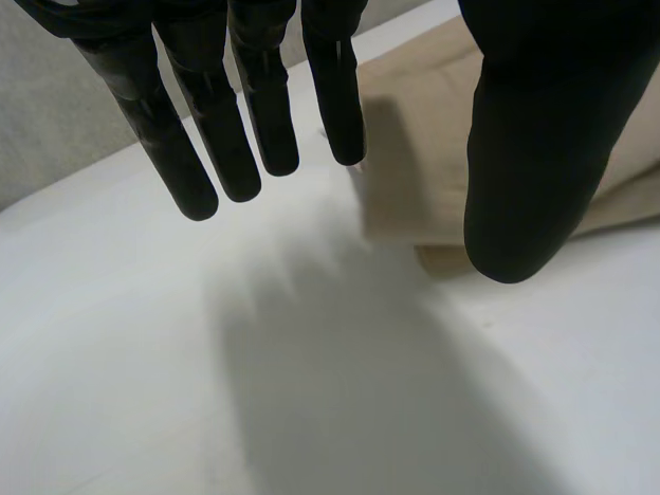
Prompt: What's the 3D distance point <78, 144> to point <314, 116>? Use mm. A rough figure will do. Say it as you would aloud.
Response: three hundred seventy-one millimetres

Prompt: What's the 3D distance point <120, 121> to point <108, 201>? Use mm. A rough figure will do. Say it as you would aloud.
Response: one hundred eighty-nine millimetres

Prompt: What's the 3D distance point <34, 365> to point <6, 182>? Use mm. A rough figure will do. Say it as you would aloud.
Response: four hundred twenty-seven millimetres

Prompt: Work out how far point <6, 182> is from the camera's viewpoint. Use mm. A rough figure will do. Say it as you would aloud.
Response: five hundred eighty-one millimetres

